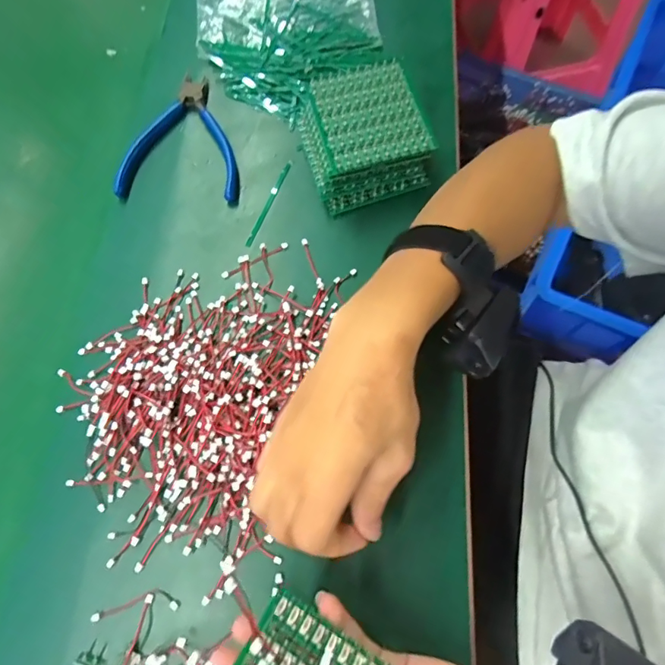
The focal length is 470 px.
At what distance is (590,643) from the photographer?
0.267m

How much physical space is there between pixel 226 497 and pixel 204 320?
5.20 inches

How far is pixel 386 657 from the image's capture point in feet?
0.824

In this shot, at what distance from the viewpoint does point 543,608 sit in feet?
1.361

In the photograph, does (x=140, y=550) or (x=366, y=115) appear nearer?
(x=140, y=550)

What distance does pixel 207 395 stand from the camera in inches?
12.94

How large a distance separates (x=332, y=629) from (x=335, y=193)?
0.994ft

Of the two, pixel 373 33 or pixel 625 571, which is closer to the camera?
pixel 625 571

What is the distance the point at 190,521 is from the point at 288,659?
0.377 feet

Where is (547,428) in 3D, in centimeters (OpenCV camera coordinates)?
(21.4, 9.5, 46.5)

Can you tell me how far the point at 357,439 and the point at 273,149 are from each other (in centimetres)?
29.7

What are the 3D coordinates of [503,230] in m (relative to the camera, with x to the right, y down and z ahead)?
(0.132, -0.079, 0.362)

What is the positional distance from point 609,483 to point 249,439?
28.8cm

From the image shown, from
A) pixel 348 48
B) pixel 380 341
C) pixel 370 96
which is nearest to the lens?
pixel 380 341

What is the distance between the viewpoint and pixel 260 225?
1.281 feet

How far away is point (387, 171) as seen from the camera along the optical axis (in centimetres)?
38.4

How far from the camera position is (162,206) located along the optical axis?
0.409 meters

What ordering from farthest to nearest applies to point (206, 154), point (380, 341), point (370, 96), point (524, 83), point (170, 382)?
point (524, 83) > point (206, 154) > point (370, 96) > point (170, 382) > point (380, 341)

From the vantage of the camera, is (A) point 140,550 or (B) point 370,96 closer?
(A) point 140,550

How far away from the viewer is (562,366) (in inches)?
20.67

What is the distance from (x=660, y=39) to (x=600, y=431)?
2.973 feet

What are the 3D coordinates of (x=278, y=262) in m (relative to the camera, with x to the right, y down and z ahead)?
(-0.044, -0.057, 0.382)

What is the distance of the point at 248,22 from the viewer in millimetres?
472
